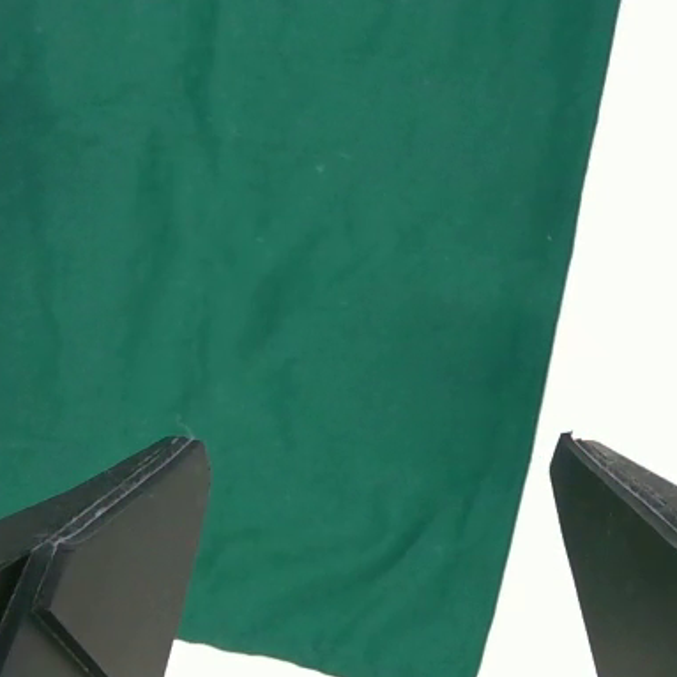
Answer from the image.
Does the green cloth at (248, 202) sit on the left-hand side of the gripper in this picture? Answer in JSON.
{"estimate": true}

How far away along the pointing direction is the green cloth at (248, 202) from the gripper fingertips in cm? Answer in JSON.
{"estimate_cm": 20.2}

